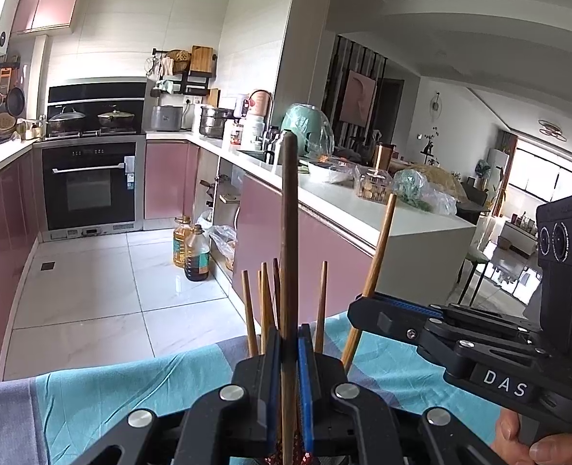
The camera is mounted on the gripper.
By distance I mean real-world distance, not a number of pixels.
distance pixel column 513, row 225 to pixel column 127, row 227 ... 4.88 m
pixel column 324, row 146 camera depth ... 1.65 m
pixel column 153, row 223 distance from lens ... 2.25 m
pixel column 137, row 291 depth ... 1.54 m
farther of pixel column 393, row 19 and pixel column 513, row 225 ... Pixel column 513, row 225
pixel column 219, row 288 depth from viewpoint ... 1.73 m
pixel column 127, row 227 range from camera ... 2.14 m
